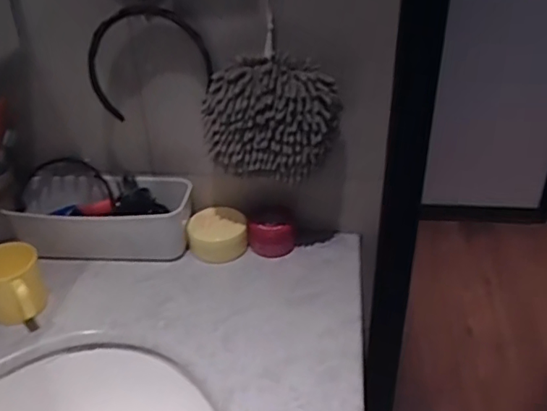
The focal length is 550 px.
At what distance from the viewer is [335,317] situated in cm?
69.2

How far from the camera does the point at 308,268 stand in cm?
76.0

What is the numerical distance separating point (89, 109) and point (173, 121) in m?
0.112

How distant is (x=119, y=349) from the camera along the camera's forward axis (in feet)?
2.235

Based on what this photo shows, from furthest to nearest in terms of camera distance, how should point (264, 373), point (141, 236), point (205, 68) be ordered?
1. point (141, 236)
2. point (205, 68)
3. point (264, 373)

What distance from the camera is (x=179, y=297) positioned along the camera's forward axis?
2.407 feet

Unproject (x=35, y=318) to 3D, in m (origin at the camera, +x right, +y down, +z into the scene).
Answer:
(-0.300, 0.142, 0.700)

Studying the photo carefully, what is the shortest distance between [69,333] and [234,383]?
22.7cm

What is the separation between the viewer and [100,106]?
72.9 centimetres

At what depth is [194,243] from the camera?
0.797m

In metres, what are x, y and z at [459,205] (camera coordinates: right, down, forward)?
(0.723, 0.001, 2.157)

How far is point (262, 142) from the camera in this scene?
686 mm

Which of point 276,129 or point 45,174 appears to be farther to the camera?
point 45,174

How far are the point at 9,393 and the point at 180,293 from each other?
0.774 ft

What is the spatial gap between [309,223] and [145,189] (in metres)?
0.248

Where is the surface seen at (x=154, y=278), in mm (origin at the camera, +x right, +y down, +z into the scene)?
(-166, 101, 770)

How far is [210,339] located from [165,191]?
248mm

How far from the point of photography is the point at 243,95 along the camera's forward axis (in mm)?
667

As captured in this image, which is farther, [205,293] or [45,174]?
[45,174]

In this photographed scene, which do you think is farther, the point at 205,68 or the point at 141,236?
the point at 141,236

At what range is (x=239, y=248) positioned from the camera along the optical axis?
0.791 metres

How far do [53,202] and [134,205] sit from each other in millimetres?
149

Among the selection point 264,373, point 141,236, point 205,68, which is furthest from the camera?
point 141,236
